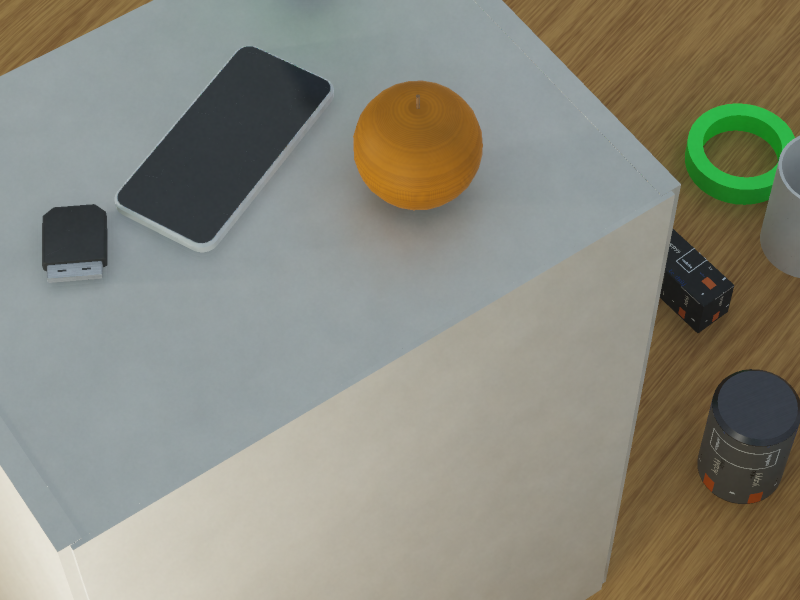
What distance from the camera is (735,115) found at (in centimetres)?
188.1

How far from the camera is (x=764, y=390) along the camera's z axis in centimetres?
160.8

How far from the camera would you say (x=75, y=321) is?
3.674ft

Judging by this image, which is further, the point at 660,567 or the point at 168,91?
the point at 660,567

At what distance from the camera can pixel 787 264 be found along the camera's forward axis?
1795mm

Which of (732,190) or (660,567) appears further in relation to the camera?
(732,190)

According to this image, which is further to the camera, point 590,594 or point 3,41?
point 3,41

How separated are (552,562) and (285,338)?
47.4cm

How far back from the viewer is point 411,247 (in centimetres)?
114.7

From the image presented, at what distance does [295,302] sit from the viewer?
112.6 cm

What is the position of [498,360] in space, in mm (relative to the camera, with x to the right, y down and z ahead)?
(60, 37, 1187)

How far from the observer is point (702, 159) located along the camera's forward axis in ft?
6.074

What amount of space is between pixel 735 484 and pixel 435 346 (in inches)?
23.53

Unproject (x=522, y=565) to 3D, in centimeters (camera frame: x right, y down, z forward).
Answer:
(9.3, 20.2, 147.3)

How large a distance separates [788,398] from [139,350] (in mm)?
686

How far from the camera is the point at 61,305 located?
3.695 ft

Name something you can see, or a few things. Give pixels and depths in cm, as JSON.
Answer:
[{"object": "phone", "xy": [224, 148], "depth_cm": 117.9}, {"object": "plug", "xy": [74, 243], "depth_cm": 113.9}]

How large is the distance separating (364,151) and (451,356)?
0.132m
